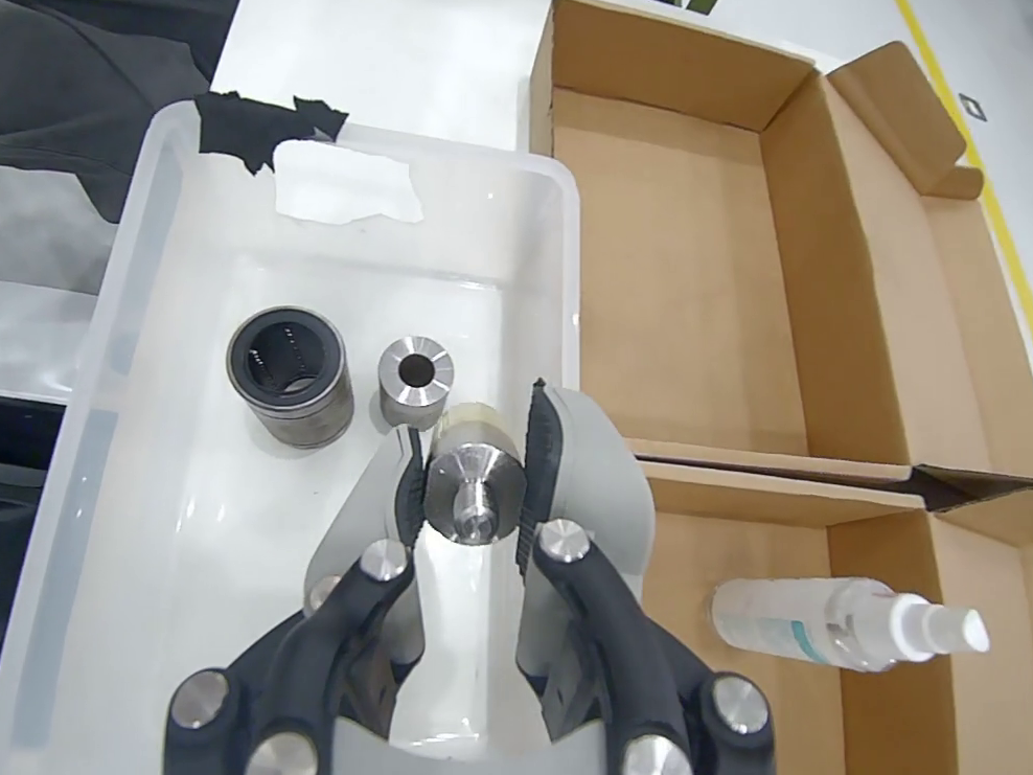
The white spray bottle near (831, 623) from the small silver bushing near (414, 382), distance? 22.7 cm.
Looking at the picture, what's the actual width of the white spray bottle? 4.0 cm.
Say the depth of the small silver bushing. 26.7 cm.
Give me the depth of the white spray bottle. 21.2 cm.
